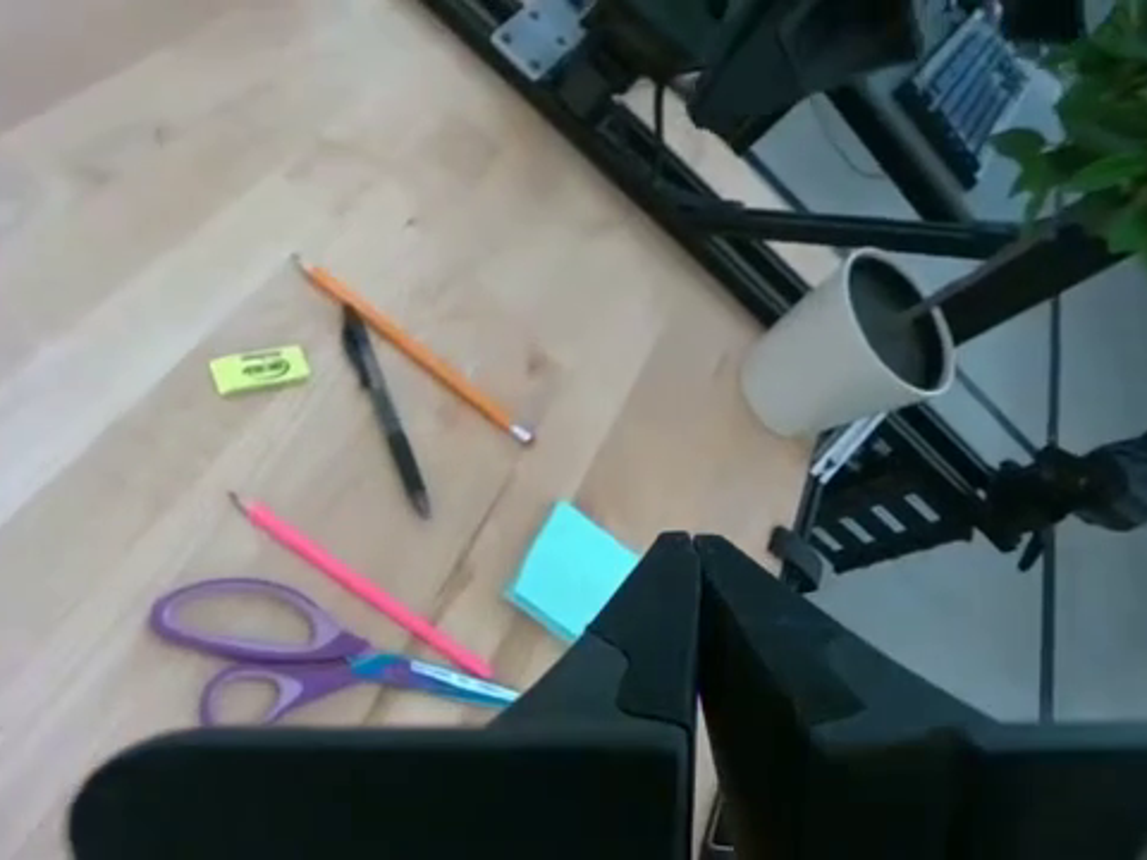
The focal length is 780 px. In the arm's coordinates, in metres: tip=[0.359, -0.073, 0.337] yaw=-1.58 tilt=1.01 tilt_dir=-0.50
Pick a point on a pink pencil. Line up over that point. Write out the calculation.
Pink pencil: at (254, 512)
Spot straight below the gripper: (199, 763)
Gap right in the image ≈ -0.003 m
Gap up in the image ≈ 0.121 m
Image right, in the arm's axes = (cos(yaw), sin(yaw)) = (cos(-1.58), sin(-1.58)) = (-0.009, -1.000)
Image up, in the arm's axes = (-sin(yaw), cos(yaw)) = (1.000, -0.009)
Move = gap right * image right + gap up * image up = -0.003 * (-0.009, -1.000) + 0.121 * (1.000, -0.009) = (0.121, 0.002) m
Goal = tip + move = (0.359, -0.073) + (0.121, 0.002) = (0.480, -0.071) m
Length of the move = sqrt(0.121^2 + 0.002^2) = 0.121 m
Lined up already (within 0.02 m)? 0.121 >= 0.02, so no
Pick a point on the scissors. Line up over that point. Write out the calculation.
Scissors: at (314, 667)
Spot straight below the gripper: (199, 763)
Gap right in the image ≈ 0.041 m
Gap up in the image ≈ 0.046 m
Image right, in the arm's axes = (cos(yaw), sin(yaw)) = (cos(-1.58), sin(-1.58)) = (-0.009, -1.000)
Image up, in the arm's axes = (-sin(yaw), cos(yaw)) = (1.000, -0.009)
Move = gap right * image right + gap up * image up = 0.041 * (-0.009, -1.000) + 0.046 * (1.000, -0.009) = (0.046, -0.041) m
Goal = tip + move = (0.359, -0.073) + (0.046, -0.041) = (0.405, -0.114) m
Length of the move = sqrt(0.046^2 + (-0.041)^2) = 0.062 m
Lined up already (within 0.02 m)? 0.062 >= 0.02, so no
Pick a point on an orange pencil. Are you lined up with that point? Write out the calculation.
Orange pencil: at (319, 275)
Spot straight below the gripper: (199, 763)
Gap right in the image ≈ -0.001 m
Gap up in the image ≈ 0.277 m
Image right, in the arm's axes = (cos(yaw), sin(yaw)) = (cos(-1.58), sin(-1.58)) = (-0.009, -1.000)
Image up, in the arm's axes = (-sin(yaw), cos(yaw)) = (1.000, -0.009)
Move = gap right * image right + gap up * image up = -0.001 * (-0.009, -1.000) + 0.277 * (1.000, -0.009) = (0.277, -0.001) m
Goal = tip + move = (0.359, -0.073) + (0.277, -0.001) = (0.636, -0.074) m
Length of the move = sqrt(0.277^2 + (-0.001)^2) = 0.277 m
Lined up (within 0.02 m)? 0.277 >= 0.02, so no
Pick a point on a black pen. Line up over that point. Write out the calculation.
Black pen: at (357, 333)
Spot straight below the gripper: (199, 763)
Gap right in the image ≈ 0.029 m
Gap up in the image ≈ 0.246 m
Image right, in the arm's axes = (cos(yaw), sin(yaw)) = (cos(-1.58), sin(-1.58)) = (-0.009, -1.000)
Image up, in the arm's axes = (-sin(yaw), cos(yaw)) = (1.000, -0.009)
Move = gap right * image right + gap up * image up = 0.029 * (-0.009, -1.000) + 0.246 * (1.000, -0.009) = (0.246, -0.031) m
Goal = tip + move = (0.359, -0.073) + (0.246, -0.031) = (0.605, -0.104) m
Length of the move = sqrt(0.246^2 + (-0.031)^2) = 0.248 m
Lined up already (within 0.02 m)? 0.248 >= 0.02, so no
